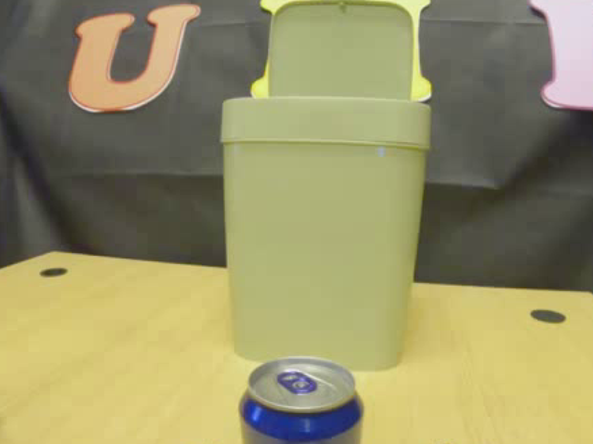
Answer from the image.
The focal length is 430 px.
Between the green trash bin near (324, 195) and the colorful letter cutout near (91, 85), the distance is 74.5 cm.
